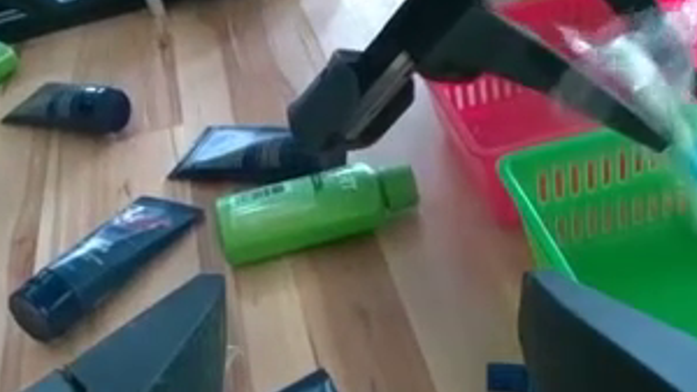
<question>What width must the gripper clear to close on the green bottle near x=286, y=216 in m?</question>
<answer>Width-wise, the green bottle near x=286, y=216 comes in at 0.032 m.</answer>
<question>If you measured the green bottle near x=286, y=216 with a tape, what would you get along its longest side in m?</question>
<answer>In the real world, the longest dimension of the green bottle near x=286, y=216 is about 0.095 m.</answer>
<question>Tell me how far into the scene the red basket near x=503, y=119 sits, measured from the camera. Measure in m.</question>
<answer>Looking through the camera, the red basket near x=503, y=119 is about 0.409 m away.</answer>
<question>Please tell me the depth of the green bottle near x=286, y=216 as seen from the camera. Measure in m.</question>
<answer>The camera depth at the green bottle near x=286, y=216 is 0.355 m.</answer>
